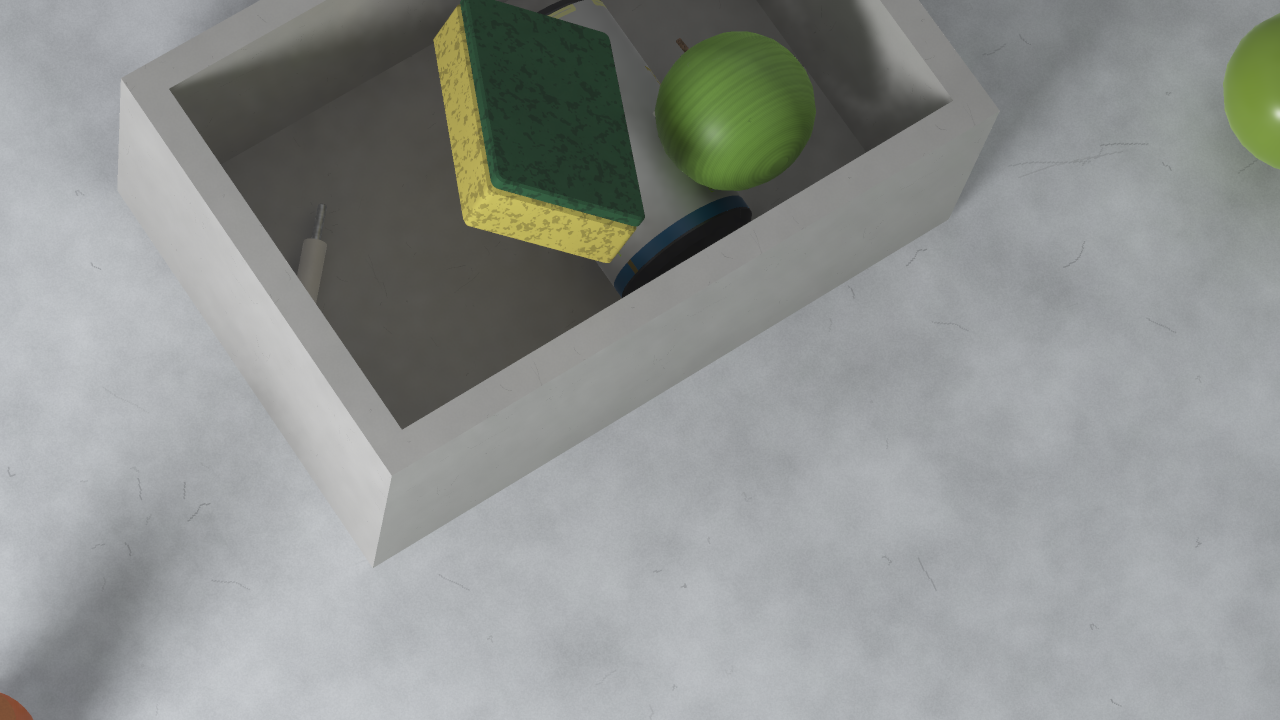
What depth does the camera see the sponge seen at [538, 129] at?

About 1.91m from the camera.

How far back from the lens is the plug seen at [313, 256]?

I'd estimate 2.01m.

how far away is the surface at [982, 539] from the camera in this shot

About 2.01m.

